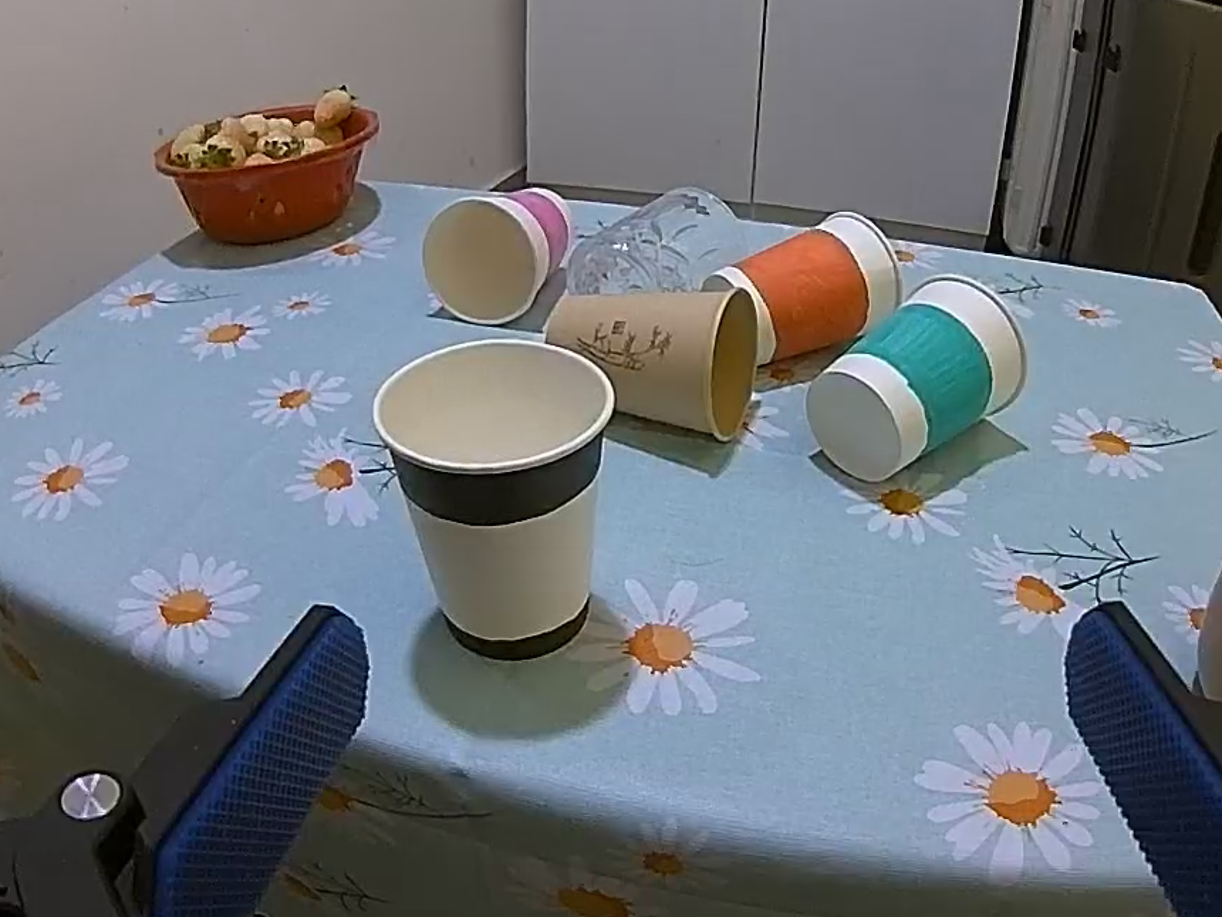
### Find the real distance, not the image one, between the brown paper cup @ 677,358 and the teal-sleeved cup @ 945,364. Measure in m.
0.118 m

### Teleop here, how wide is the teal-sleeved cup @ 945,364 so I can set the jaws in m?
0.060 m

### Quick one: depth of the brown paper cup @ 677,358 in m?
0.378 m

